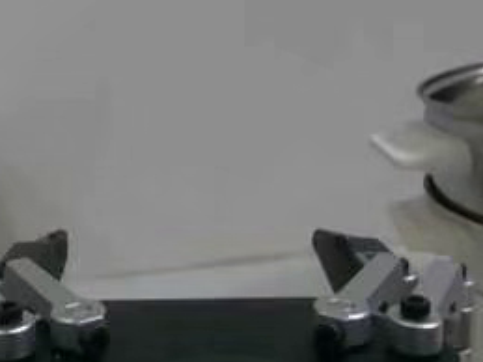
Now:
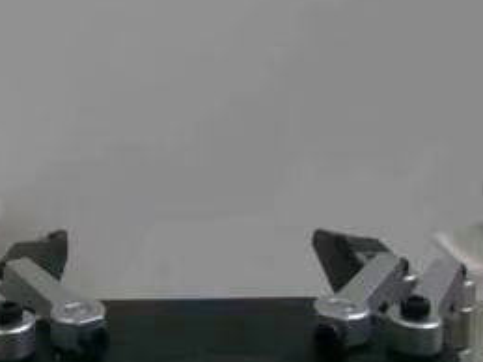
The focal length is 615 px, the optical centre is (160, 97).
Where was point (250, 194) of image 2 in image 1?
[205, 119]
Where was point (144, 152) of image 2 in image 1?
[98, 81]
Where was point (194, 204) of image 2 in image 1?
[150, 130]
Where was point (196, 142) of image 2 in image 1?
[150, 69]
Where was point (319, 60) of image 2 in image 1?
out of view
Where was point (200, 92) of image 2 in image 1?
[151, 19]
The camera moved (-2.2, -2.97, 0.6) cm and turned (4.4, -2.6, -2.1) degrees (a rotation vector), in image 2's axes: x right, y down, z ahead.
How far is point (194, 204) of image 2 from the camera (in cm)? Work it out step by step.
In image 1: (150, 130)
Lens distortion: small
Without the rotation = (150, 130) rotated by (-4.4, 2.6, 2.1) degrees = (176, 178)
Disparity in y = 178 - 204 = -26 px
Pixels from centre = 178 - 97 = 81 px
Depth = (focal length * move down - pixels from centre * move ahead) / disparity = (615 * (-2.97) - 81 * 0.6) / (-26) = (-1826.55 - 48.6) / (-26) = -1875.15 / (-26) = 72.1 cm
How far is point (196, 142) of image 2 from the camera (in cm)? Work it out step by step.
In image 1: (150, 69)
Lens distortion: small
Without the rotation = (150, 69) rotated by (-4.4, 2.6, 2.1) degrees = (178, 116)
Disparity in y = 116 - 142 = -26 px
Pixels from centre = 116 - 97 = 19 px
Depth = (focal length * move down - pixels from centre * move ahead) / disparity = (615 * (-2.97) - 19 * 0.6) / (-26) = (-1826.55 - 11.4) / (-26) = -1837.95 / (-26) = 70.7 cm
